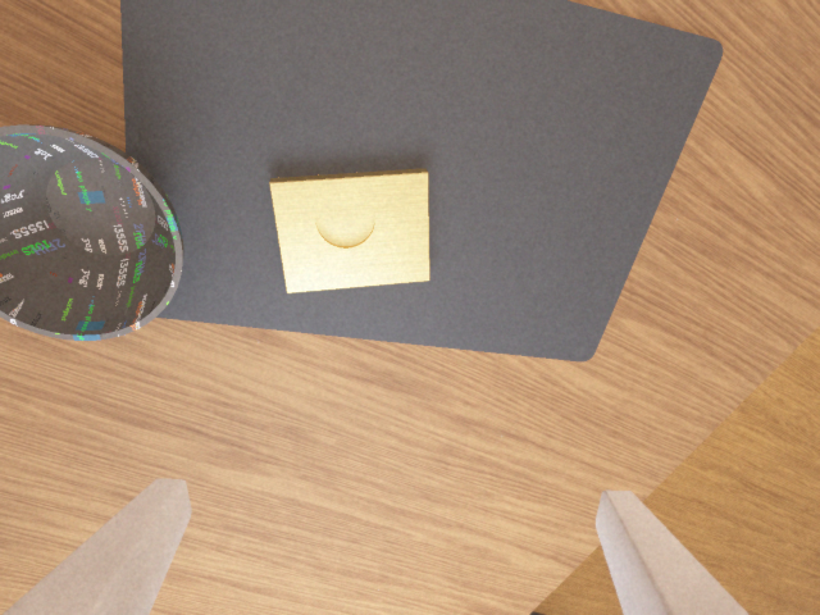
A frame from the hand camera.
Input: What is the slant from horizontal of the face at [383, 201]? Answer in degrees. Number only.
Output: 0
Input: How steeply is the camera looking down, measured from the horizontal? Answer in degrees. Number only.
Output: 60
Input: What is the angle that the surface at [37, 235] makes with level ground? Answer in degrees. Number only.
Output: 59
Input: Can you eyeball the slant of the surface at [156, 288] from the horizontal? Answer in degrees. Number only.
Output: 71
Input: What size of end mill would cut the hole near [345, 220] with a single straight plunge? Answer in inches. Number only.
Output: 1.4
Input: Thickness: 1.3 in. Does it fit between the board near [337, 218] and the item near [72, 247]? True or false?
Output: True.
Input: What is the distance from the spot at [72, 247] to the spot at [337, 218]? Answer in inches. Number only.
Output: 5.9
